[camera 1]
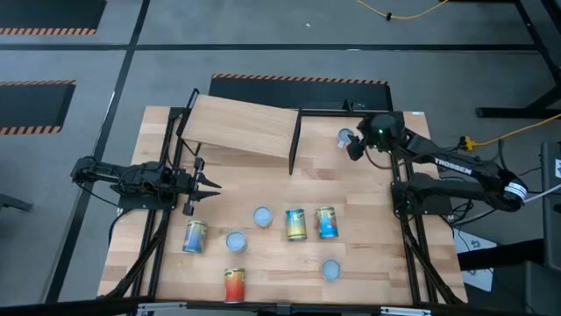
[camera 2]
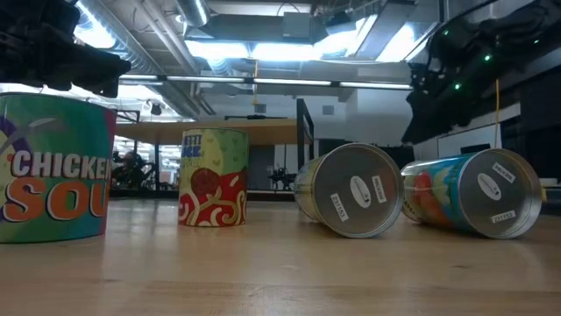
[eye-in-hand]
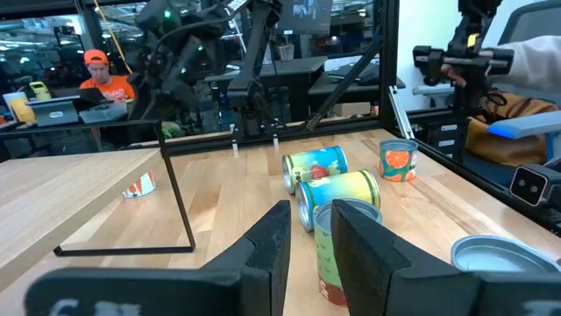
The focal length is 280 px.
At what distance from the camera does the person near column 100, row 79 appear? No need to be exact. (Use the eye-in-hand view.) 2.4 metres or so.
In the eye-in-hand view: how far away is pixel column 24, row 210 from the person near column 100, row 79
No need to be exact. About 2.6 metres apart.
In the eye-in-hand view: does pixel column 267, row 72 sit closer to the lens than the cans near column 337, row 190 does No.
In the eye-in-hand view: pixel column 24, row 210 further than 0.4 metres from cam No.
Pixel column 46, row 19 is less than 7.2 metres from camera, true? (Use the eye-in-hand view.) Yes.
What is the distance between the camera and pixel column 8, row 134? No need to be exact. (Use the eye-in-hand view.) 1.8 metres.
